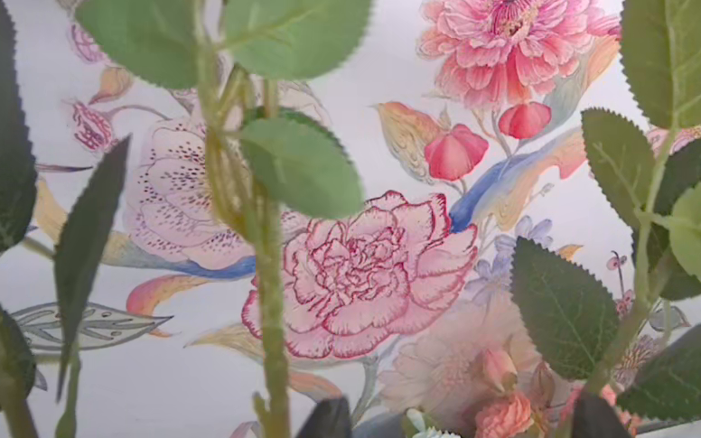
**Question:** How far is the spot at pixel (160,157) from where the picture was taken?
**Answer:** ~36 centimetres

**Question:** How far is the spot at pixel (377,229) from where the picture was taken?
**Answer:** ~41 centimetres

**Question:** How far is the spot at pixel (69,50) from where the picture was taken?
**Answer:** ~31 centimetres

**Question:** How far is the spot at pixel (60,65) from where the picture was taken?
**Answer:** ~32 centimetres

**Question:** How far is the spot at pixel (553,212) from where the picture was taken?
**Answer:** ~44 centimetres

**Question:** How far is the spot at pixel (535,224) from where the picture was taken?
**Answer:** ~45 centimetres

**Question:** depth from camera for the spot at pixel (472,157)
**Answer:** ~40 centimetres

